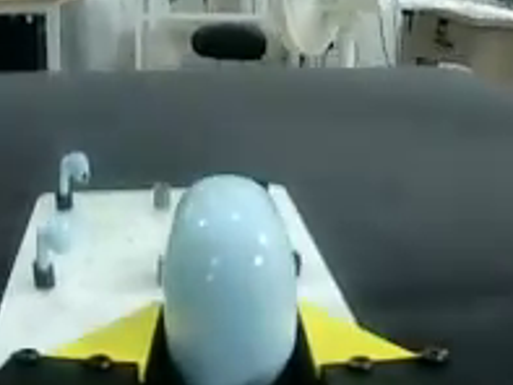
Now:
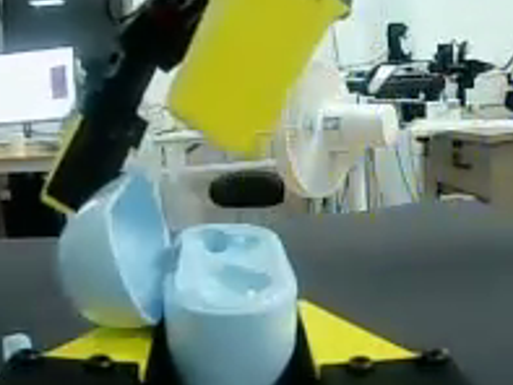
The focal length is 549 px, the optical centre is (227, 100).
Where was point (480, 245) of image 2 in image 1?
[481, 114]
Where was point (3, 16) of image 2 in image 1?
out of view
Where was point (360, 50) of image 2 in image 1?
out of view
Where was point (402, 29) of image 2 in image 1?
out of view
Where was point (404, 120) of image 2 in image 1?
out of view
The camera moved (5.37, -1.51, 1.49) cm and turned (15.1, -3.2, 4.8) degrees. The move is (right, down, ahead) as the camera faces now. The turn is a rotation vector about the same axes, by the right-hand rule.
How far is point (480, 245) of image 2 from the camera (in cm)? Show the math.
In image 1: (481, 114)
Lens distortion: too large to triangulate
Estimated depth ≈ 48.2 cm
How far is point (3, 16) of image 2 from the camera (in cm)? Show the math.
In image 1: out of view, so can't triangulate
Estimated depth ≈ 281.4 cm
